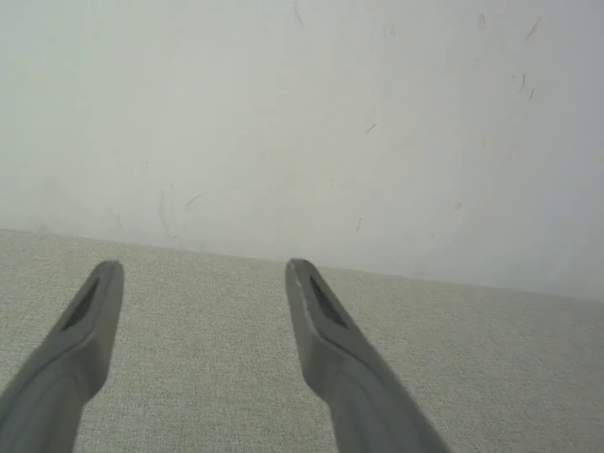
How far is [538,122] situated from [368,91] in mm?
222

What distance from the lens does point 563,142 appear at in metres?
0.582

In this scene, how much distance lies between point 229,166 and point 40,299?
0.934ft

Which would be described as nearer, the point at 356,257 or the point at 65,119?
the point at 65,119

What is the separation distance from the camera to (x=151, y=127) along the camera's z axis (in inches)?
18.18

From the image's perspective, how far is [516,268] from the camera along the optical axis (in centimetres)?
67.8

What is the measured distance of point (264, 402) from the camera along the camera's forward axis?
244mm

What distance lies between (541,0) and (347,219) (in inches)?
12.69

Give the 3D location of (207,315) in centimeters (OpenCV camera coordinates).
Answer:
(-7.1, 6.7, 30.4)

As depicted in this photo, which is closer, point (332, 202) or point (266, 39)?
point (266, 39)

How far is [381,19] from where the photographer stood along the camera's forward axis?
0.459 m

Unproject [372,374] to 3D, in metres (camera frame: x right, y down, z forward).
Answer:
(0.011, 0.025, 0.074)

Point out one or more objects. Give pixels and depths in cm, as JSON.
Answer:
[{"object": "pale wall", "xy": [223, 88], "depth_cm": 45.8}]

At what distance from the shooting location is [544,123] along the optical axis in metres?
0.562

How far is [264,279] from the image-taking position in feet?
1.233

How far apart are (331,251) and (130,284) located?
33.3 centimetres

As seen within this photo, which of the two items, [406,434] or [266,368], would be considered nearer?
[406,434]

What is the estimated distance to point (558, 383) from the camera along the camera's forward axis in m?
0.341
